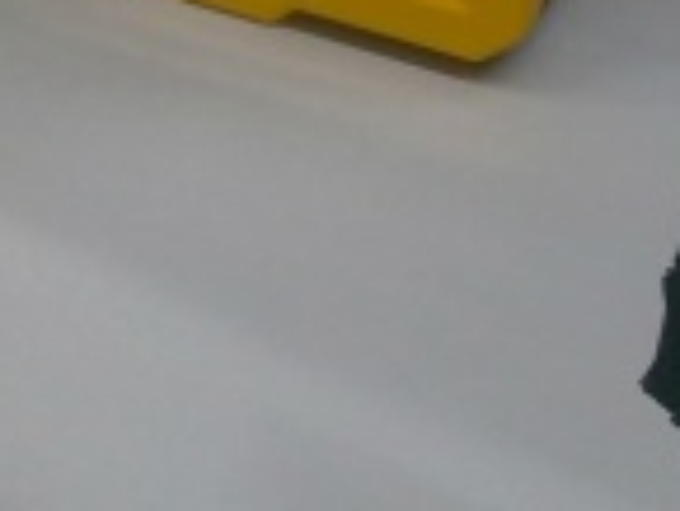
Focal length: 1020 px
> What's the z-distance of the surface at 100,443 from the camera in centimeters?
19.5
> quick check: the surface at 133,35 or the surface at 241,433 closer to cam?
surface at 241,433
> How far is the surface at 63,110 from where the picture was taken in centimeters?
27.7
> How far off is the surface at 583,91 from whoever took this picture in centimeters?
31.5
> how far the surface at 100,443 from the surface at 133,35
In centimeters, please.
15.9
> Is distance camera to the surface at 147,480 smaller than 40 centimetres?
yes
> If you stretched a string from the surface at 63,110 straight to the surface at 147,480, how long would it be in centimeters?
12.7
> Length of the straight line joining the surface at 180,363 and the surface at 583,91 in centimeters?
16.2
